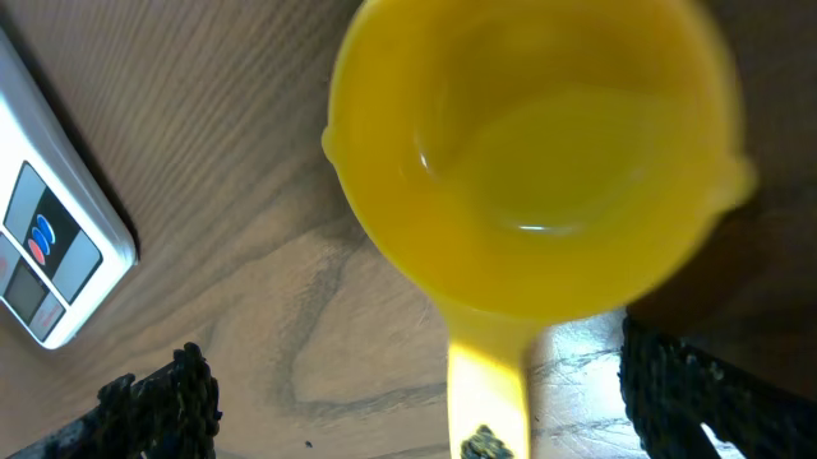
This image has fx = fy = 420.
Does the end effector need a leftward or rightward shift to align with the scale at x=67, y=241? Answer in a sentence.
The scale at x=67, y=241 is positioned to the gripper's left.
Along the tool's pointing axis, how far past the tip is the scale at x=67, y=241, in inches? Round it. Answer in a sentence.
Along where the gripper points, the separation between its tips and the scale at x=67, y=241 is 4 inches.
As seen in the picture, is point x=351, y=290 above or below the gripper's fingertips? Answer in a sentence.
Point x=351, y=290 appears above the gripper's fingertips in the picture.
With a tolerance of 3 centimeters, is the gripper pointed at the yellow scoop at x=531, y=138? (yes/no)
No
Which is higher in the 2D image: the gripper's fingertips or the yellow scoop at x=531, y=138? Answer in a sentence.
The yellow scoop at x=531, y=138 is higher in the 2D image.
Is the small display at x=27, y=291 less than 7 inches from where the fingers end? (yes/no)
No
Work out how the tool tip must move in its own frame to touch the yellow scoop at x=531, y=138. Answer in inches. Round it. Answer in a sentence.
In the end effector's own frame, reaching the yellow scoop at x=531, y=138 takes a move of 1 inch to the right, 2 inches up and 1 inch forward.
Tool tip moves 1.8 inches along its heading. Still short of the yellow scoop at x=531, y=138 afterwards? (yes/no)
No
